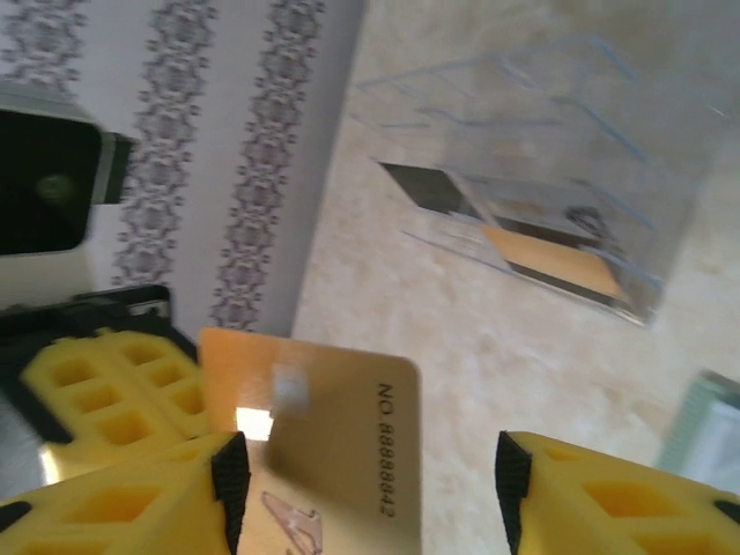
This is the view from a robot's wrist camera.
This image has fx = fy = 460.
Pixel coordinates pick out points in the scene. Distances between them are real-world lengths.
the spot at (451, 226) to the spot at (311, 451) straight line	0.299 m.
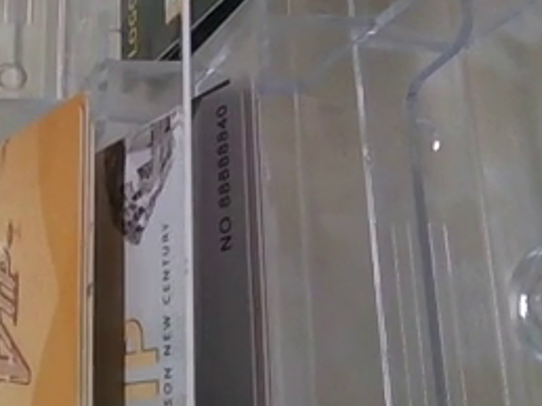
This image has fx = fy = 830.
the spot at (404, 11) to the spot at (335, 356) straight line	0.100 m.
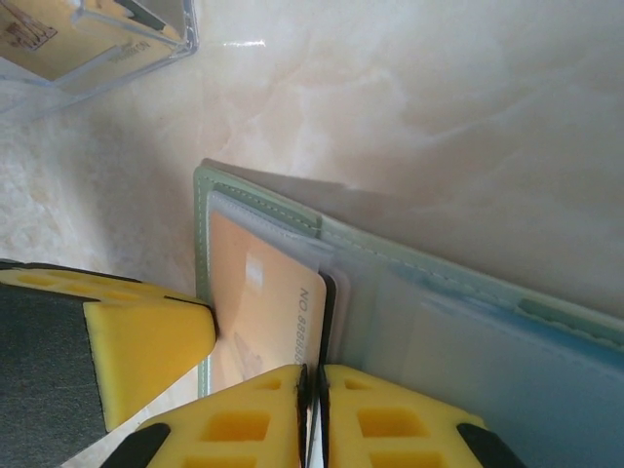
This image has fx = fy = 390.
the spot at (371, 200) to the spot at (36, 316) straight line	0.088 m.
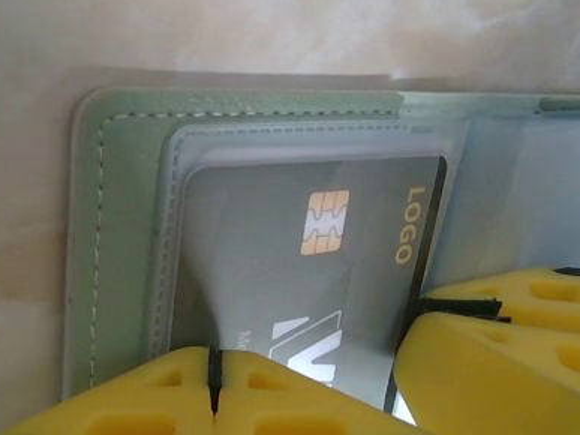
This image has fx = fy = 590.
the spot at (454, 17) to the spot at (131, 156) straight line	0.067 m.
